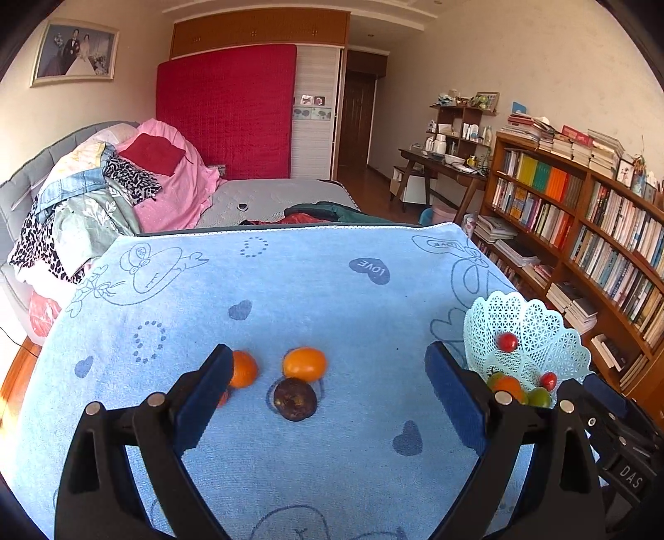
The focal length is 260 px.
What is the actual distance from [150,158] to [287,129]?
5.861 ft

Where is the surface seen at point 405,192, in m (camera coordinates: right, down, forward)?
(0.864, -0.932, 2.720)

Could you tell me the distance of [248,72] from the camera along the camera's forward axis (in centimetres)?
212.3

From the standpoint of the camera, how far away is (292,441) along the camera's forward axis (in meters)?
0.191

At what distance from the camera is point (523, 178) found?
1.244 metres

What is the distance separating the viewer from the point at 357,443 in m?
0.195

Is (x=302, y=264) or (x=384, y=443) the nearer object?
(x=384, y=443)

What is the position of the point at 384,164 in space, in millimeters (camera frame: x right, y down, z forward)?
(990, -1962, 4190)

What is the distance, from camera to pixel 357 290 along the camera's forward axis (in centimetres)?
36.8

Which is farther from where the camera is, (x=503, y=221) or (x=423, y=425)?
(x=503, y=221)

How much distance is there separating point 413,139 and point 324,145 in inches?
49.26

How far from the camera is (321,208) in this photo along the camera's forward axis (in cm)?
98.2

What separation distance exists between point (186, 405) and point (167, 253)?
0.417m

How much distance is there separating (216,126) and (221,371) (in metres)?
3.152

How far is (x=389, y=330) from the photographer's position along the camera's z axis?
310 mm

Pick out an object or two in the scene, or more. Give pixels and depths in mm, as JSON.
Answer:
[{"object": "blue cloth", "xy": [332, 291], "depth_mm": 363}, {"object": "pale lattice basket", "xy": [535, 328], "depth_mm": 275}, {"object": "dark brown fruit", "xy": [295, 399], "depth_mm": 206}, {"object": "orange", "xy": [304, 364], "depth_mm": 232}]

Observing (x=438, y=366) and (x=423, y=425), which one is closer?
(x=438, y=366)

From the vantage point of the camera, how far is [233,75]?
211.4 cm
